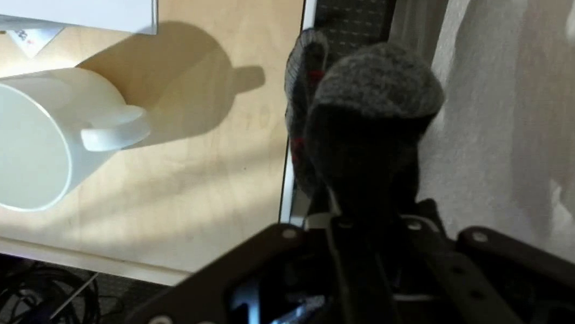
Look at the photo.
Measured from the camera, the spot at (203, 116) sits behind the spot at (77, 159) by 3.2 inches.
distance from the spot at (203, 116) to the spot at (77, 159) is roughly 4.3 inches
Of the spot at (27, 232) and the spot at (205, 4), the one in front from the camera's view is the spot at (205, 4).
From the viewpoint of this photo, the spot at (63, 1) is 12.2 inches away.
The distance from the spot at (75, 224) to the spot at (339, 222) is 14.1 inches.
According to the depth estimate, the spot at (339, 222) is 5.1 inches from the camera.
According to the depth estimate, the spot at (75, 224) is 15.7 inches from the camera.
